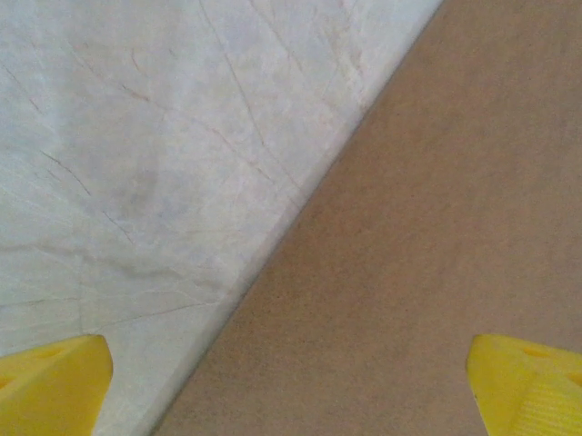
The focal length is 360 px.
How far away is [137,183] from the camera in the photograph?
0.341ft

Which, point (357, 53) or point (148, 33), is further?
point (357, 53)

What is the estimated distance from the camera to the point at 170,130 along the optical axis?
107 millimetres

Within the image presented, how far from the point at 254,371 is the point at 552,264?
0.149 m

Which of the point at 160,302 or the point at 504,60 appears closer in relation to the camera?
the point at 160,302

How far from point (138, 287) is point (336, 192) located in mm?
71

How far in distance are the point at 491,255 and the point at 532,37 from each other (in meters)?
0.099

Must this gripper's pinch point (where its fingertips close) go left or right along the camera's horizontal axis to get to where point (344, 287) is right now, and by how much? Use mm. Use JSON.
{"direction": "right", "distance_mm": 20}

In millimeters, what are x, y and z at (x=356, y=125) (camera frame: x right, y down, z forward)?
(26, -34, 128)

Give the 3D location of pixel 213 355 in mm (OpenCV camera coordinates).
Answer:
(-23, 43, 111)

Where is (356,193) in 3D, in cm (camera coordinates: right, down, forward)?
(2.5, -0.9, 12.8)

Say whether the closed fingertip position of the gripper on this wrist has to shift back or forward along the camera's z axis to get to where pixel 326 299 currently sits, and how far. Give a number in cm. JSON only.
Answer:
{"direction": "forward", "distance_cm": 3.2}

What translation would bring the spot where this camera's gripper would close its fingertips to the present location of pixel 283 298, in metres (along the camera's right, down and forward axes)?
(-0.002, -0.009, 0.027)

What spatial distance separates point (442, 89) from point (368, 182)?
0.165 feet

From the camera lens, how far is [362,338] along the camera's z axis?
0.131m

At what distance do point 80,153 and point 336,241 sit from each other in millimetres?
84

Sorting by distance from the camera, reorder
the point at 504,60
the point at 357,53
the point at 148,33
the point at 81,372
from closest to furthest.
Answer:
the point at 81,372 < the point at 148,33 < the point at 357,53 < the point at 504,60

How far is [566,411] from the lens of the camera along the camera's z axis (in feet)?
0.204

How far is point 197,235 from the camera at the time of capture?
0.362ft

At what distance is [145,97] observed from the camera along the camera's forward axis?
10.4 cm

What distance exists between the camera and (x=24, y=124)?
94 millimetres

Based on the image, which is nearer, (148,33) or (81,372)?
(81,372)

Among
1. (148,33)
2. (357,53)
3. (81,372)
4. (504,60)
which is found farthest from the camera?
(504,60)

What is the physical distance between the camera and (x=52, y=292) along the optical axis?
0.097 meters

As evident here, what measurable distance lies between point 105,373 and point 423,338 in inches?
4.48

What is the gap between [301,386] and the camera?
0.402ft

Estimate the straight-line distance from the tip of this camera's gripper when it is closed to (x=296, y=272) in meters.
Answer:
0.033
